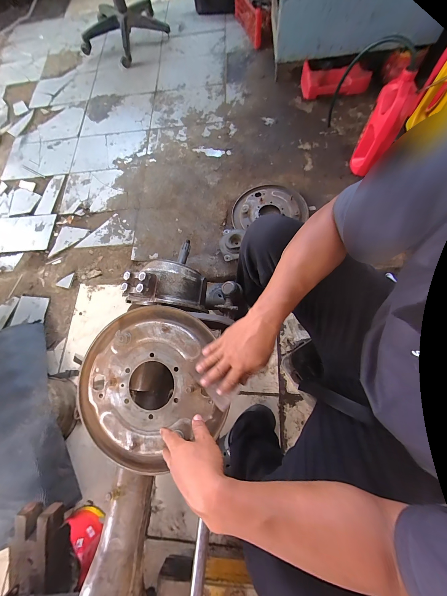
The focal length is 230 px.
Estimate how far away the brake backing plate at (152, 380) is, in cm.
45.0
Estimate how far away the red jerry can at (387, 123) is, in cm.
73.6
